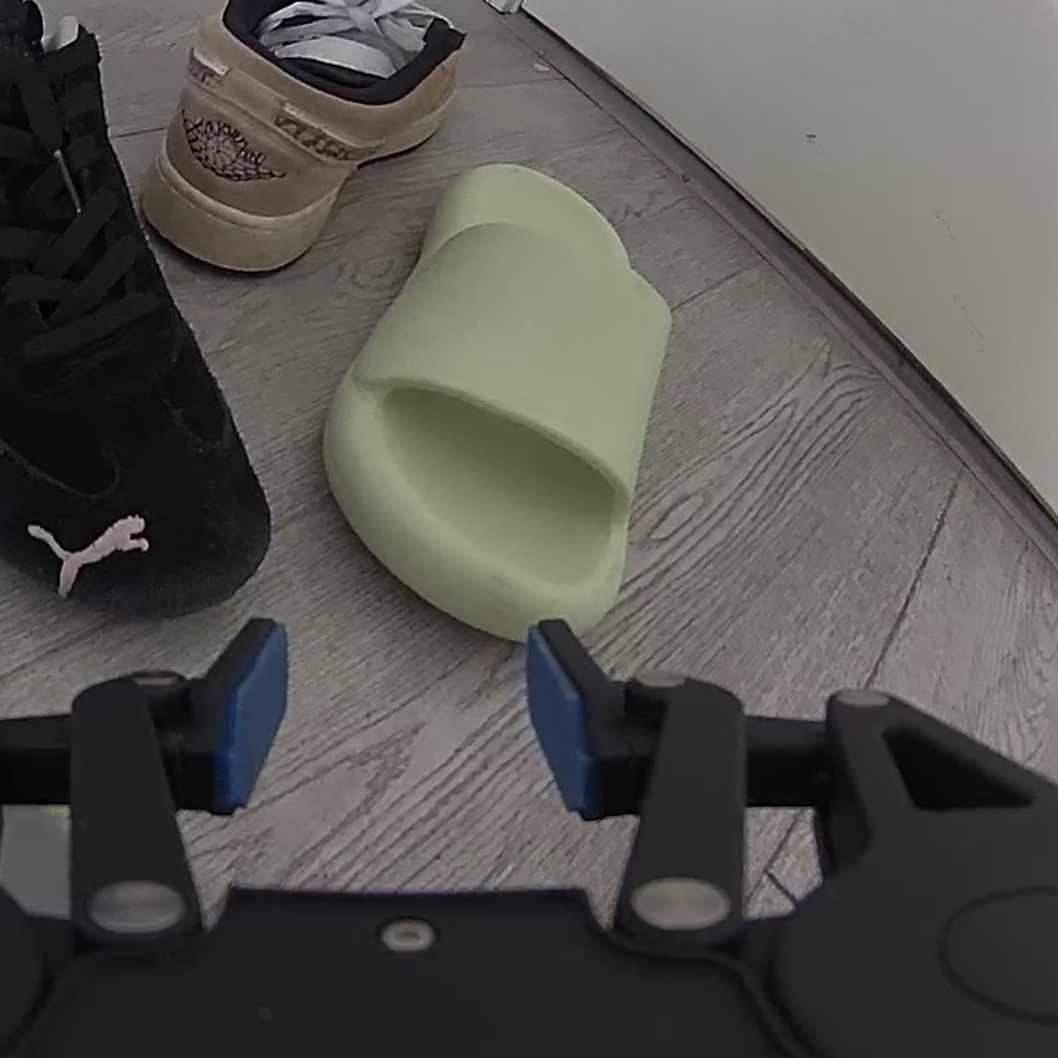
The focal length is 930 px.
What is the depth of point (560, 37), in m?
0.622
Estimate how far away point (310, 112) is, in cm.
30.0
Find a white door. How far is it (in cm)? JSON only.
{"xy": [1021, 70], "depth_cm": 42.4}
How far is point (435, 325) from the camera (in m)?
0.292
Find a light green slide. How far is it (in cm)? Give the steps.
Position in the image: (504, 406)
Endpoints: (374, 328), (637, 472)
Span in pixels = sqrt((637 - 374)**2 + (472 - 328)**2) = 300 px
True span ~ 9.6 cm
Distance = focal length * true span / span in pixels = 930 * 9.6 / 300 = 29.8 cm
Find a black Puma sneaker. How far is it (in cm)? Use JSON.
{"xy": [25, 306], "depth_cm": 21.5}
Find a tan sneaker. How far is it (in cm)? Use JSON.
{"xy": [293, 132], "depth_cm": 30.0}
